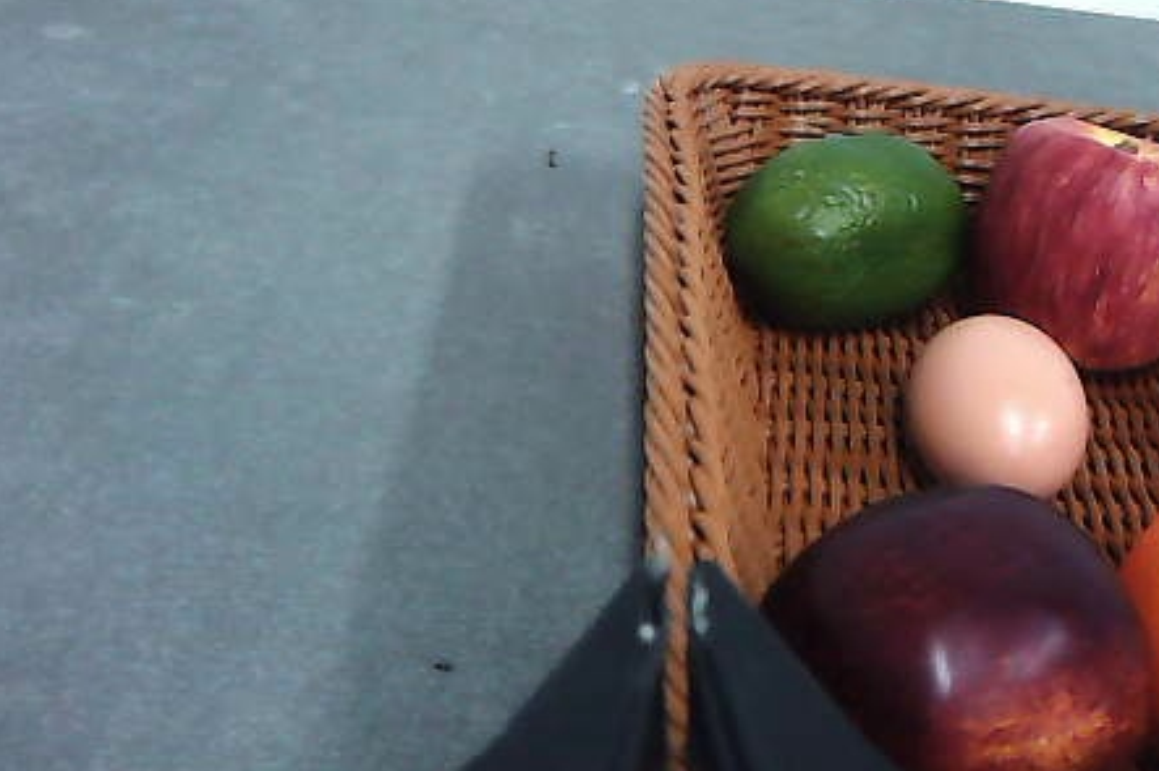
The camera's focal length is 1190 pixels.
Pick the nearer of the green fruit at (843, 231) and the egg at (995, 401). egg
